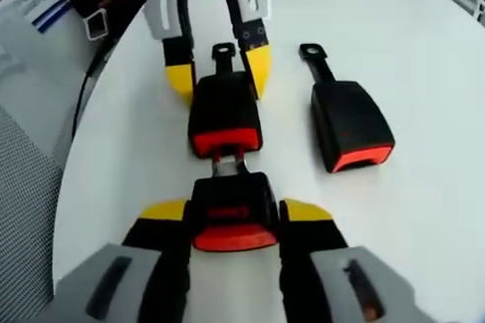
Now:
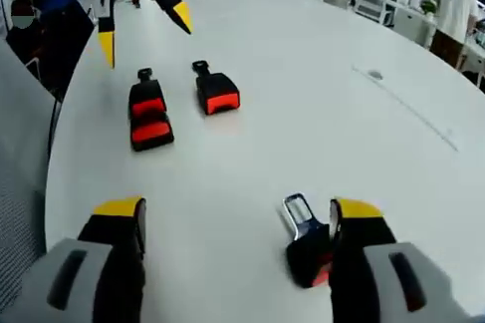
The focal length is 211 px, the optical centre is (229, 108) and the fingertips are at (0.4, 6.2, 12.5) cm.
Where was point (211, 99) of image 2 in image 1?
[347, 152]
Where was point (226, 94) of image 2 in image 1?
[373, 146]
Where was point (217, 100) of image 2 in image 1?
[356, 154]
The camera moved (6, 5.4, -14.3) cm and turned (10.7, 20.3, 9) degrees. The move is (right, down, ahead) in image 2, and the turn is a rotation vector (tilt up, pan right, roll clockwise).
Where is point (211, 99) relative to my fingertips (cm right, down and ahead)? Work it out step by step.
Match in image 1: (347, 152)
Lens distortion: noticeable, but triangulation still works here
Corrected for the turn = (347, 152) rotated by (-10.7, -20.3, -9) degrees = (273, 175)
Disparity in y = 175 - 99 = 76 px
Pixels from centre = 175 - 108 = 67 px
Depth = (focal length * move down - pixels from centre * move ahead) / disparity = (211 * 5.4 - 67 * (-14.3)) / 76 = (1139.4 - (-958.1)) / 76 = 2097.5 / 76 = 27.6 cm
Right of the camera = (x - centre x) * depth / focal length = (211 - 229) * 27.6 / 211 = -2.4 cm
Down from the camera = (y - centre y) * depth / focal length = (99 - 108) * 27.6 / 211 = -1.2 cm
Offset = (right, down, depth) - fingertips = (-2.4, -1.2, 27.6) - (0.4, 6.2, 12.5) = (-2.8, -7.4, 15.1) cm
If I closed now, would that point be between the fingertips? no
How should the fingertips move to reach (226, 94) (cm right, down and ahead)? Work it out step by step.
Match in image 1: (373, 146)
Lens distortion: noticeable, but triangulation still works here
Corrected for the turn = (373, 146) rotated by (-10.7, -20.3, -9) degrees = (291, 164)
Disparity in y = 164 - 94 = 70 px
Pixels from centre = 164 - 108 = 56 px
Depth = (focal length * move down - pixels from centre * move ahead) / disparity = (211 * 5.4 - 56 * (-14.3)) / 70 = (1139.4 - (-800.8)) / 70 = 1940.2 / 70 = 27.7 cm
Right of the camera = (x - centre x) * depth / focal length = (226 - 229) * 27.7 / 211 = -0.4 cm
Down from the camera = (y - centre y) * depth / focal length = (94 - 108) * 27.7 / 211 = -1.8 cm
Offset = (right, down, depth) - fingertips = (-0.4, -1.8, 27.7) - (0.4, 6.2, 12.5) = (-0.8, -8.0, 15.2) cm
If I closed now, would that point be between the fingertips? no
